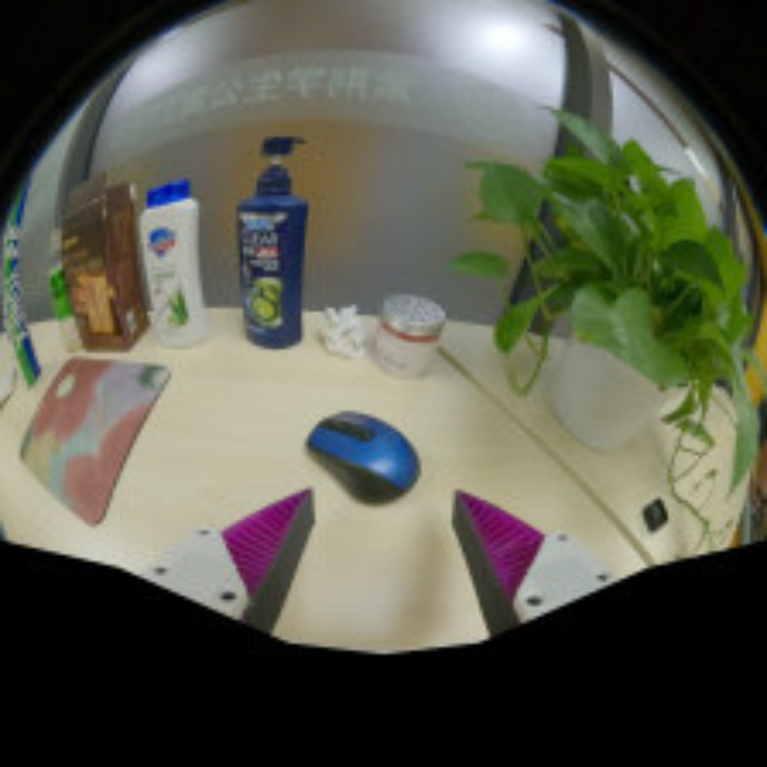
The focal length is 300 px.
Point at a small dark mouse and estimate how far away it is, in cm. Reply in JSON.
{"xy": [368, 457], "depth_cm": 20.6}
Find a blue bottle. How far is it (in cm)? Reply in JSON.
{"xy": [272, 220], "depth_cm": 23.6}
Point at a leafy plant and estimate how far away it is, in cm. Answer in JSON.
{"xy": [631, 306], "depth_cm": 11.4}
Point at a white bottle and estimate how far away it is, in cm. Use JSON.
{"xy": [172, 217], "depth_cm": 20.9}
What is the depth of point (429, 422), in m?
0.288
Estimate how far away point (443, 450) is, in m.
0.264
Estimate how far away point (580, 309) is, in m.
0.164
